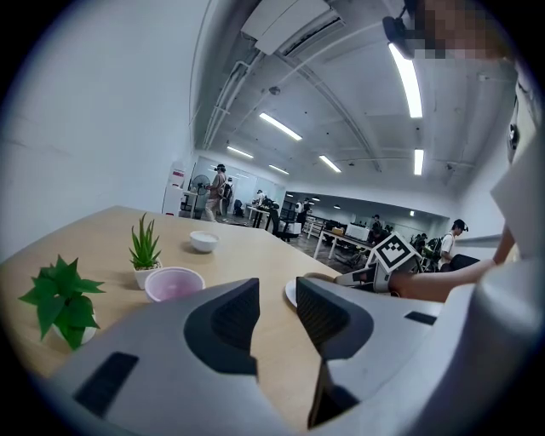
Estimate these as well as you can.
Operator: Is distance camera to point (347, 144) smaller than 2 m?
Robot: No
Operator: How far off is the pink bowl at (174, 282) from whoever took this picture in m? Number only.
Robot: 0.15
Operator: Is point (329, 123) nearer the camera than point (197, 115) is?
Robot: No
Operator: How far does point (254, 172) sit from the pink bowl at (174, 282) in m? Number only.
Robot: 5.89
